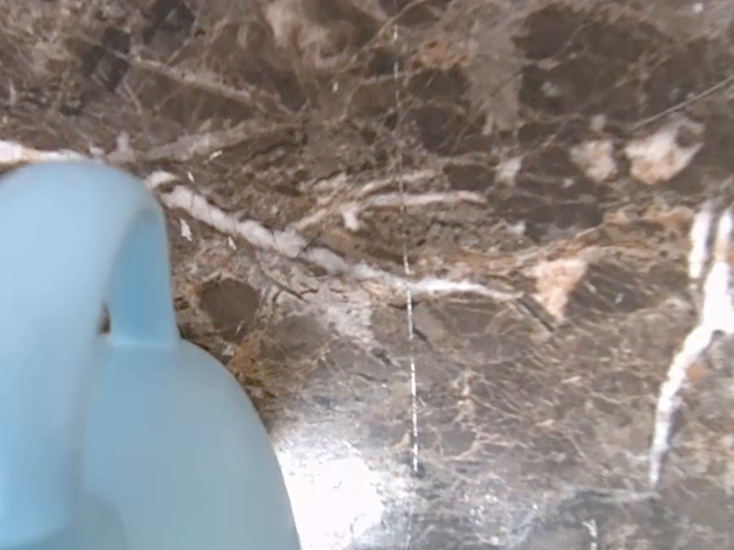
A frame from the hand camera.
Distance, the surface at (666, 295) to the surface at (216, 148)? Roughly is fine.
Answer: 118 millimeters
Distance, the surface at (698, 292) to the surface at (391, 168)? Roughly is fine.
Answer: 82 millimeters
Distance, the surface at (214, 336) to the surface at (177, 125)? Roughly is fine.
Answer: 52 millimeters
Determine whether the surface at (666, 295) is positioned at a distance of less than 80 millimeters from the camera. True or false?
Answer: false
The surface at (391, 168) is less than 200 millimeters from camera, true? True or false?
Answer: true
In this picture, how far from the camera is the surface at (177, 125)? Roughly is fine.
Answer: 136 millimeters
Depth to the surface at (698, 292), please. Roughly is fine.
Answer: 149 millimeters
